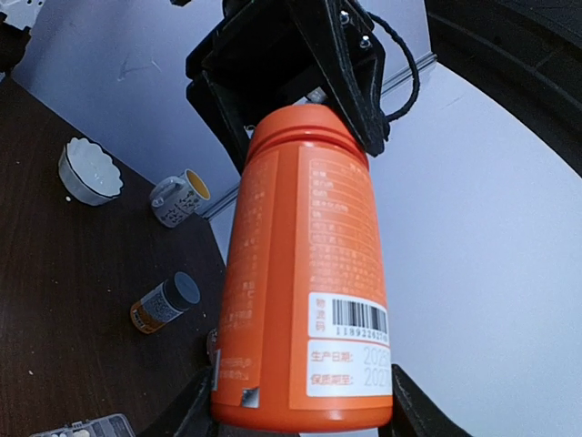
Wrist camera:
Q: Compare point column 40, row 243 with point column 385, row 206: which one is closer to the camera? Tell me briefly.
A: That's point column 40, row 243.
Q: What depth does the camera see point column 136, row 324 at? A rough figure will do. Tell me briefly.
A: Point column 136, row 324 sits about 39cm away.
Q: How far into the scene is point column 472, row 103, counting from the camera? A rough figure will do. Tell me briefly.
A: Point column 472, row 103 sits about 79cm away.
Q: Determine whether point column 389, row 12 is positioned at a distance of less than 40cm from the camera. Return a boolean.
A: false
